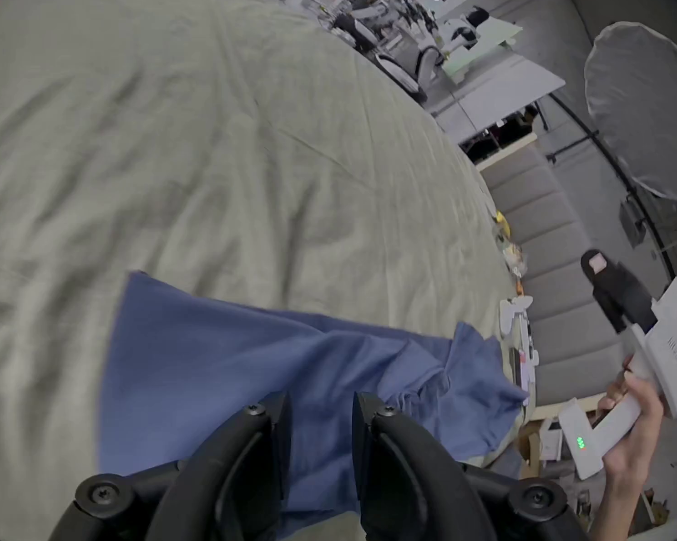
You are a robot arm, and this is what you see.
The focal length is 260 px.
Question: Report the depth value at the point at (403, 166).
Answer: 16.7in

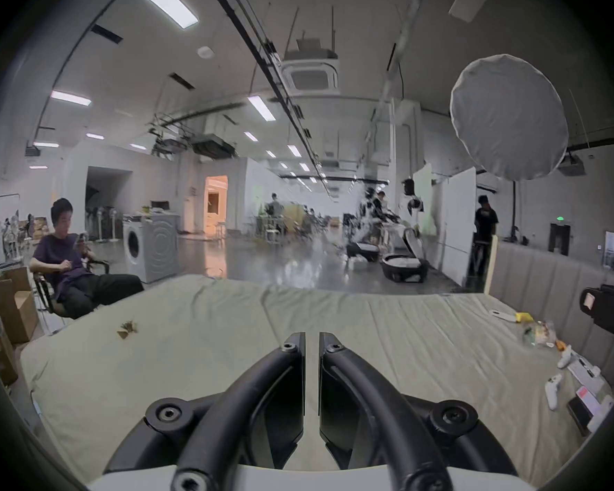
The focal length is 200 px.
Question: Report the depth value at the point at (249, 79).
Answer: 139.5in

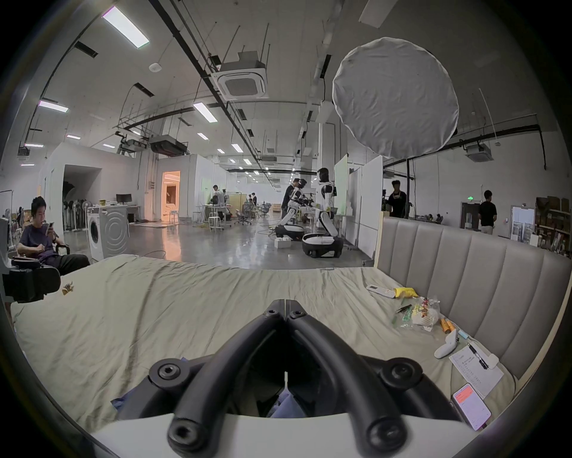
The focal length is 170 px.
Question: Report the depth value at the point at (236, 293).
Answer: 27.0in

